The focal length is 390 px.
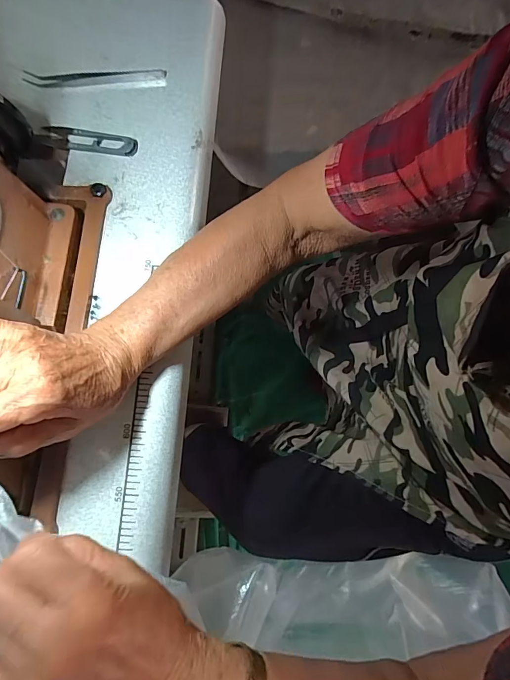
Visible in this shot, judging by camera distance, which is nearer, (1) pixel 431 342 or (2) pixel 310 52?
(1) pixel 431 342

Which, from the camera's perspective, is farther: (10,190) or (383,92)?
(383,92)

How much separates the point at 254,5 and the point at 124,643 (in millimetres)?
920

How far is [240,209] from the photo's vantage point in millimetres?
364

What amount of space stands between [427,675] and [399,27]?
0.844 metres

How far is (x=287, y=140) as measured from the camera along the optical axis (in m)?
0.634

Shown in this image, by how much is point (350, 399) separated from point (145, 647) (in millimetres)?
393

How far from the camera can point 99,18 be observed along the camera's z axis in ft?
1.367

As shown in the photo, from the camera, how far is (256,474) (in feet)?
1.874

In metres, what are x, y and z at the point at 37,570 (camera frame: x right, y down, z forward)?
(-0.106, 0.112, 0.189)

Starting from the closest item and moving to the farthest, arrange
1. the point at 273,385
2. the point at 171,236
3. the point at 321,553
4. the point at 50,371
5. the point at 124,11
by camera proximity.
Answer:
the point at 50,371
the point at 171,236
the point at 124,11
the point at 321,553
the point at 273,385

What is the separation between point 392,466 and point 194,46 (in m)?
0.540

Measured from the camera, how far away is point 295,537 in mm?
503

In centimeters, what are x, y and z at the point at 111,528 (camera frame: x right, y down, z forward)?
(-11.6, 15.3, 31.5)

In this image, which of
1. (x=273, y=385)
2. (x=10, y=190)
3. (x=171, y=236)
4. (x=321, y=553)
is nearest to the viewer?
(x=10, y=190)

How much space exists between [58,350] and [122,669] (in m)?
0.186

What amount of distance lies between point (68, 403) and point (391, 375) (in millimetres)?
396

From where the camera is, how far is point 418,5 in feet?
2.246

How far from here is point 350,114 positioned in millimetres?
635

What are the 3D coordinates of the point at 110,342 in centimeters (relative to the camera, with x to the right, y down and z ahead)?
(-11.2, 0.2, 30.1)

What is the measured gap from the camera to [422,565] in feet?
1.770

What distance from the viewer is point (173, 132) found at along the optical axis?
399 mm

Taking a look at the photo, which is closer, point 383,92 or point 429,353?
point 429,353
